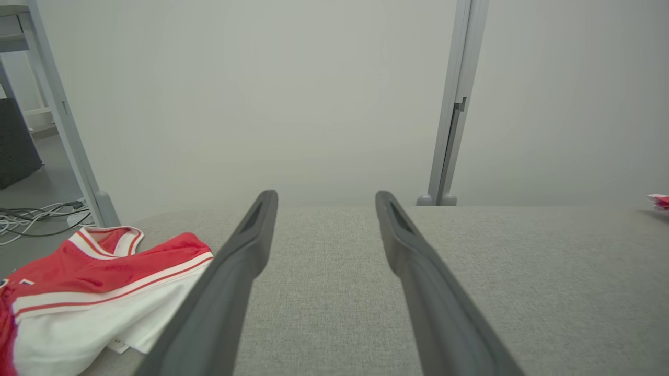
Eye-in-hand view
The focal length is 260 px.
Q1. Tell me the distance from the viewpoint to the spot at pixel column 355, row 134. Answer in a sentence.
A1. It's roughly 64.5 cm from the lens.

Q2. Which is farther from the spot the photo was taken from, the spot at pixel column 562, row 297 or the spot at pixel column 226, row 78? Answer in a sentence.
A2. The spot at pixel column 226, row 78 is the more distant one.

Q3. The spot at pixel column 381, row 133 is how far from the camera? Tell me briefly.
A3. Close to 64.2 cm.

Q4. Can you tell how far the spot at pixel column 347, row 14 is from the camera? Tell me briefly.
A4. About 53.8 cm.

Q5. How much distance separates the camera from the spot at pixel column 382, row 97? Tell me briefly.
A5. Roughly 60.5 cm from the viewpoint.

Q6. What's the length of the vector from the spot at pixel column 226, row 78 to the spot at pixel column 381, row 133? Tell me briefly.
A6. 39.6 cm

